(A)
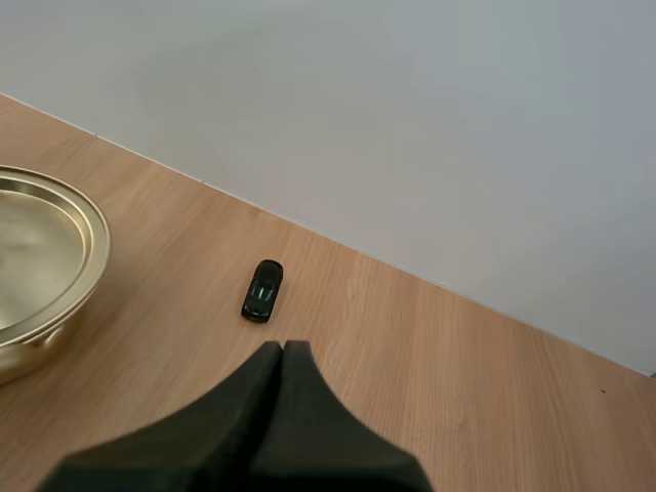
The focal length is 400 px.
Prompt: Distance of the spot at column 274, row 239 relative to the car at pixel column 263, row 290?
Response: Approx. 0.092 metres.

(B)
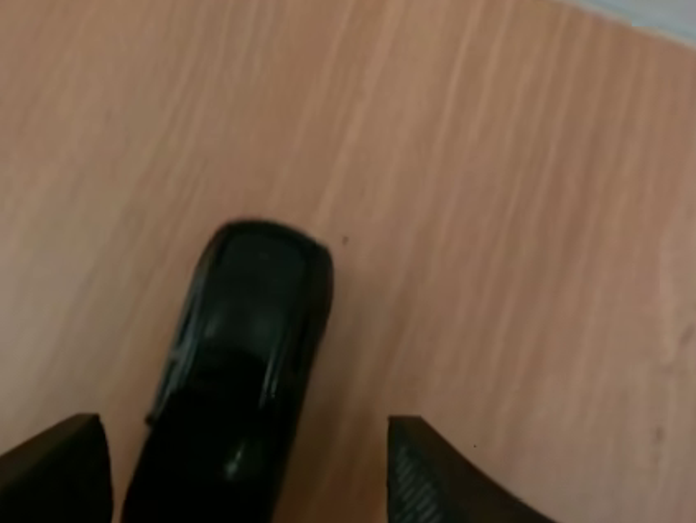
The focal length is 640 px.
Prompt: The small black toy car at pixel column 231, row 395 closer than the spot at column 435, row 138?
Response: Yep.

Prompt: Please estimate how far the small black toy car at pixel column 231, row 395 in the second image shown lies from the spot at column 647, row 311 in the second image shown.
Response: Approx. 0.095 metres.

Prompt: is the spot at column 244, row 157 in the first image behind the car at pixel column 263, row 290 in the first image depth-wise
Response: Yep.

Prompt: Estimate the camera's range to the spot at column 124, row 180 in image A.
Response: Approx. 0.436 metres.

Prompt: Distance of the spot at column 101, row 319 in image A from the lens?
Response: Approx. 0.323 metres.

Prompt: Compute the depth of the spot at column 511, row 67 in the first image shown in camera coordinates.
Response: Approx. 0.318 metres.

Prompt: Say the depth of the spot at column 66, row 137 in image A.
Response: Approx. 0.451 metres.

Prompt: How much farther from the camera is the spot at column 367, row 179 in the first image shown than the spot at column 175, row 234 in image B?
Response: 0.276 metres.

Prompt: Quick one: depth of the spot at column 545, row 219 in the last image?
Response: Approx. 0.150 metres.

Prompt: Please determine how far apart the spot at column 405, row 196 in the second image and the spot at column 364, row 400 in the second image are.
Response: Approx. 0.047 metres.

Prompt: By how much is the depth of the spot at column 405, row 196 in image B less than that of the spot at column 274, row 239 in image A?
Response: 0.302 metres.

